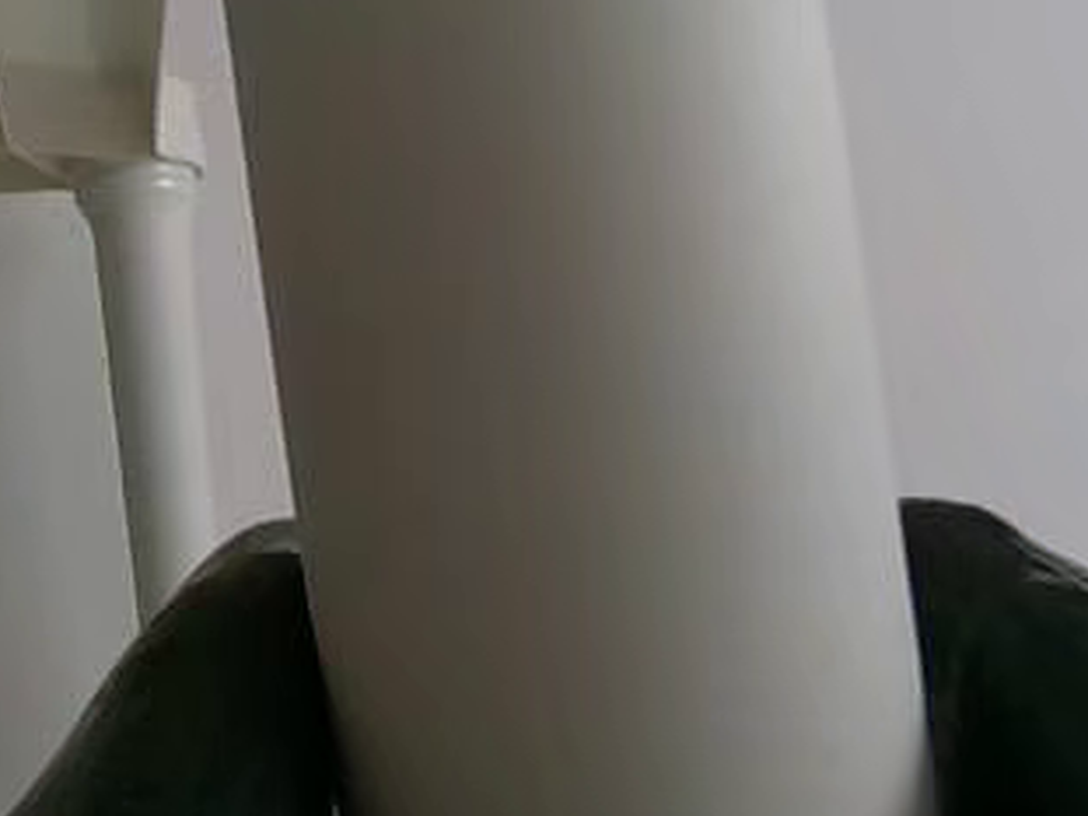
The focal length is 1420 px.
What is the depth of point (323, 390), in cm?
7.4
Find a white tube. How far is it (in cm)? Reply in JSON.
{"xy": [544, 127], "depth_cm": 6.7}
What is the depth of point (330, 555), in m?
0.075
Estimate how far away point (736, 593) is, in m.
0.067
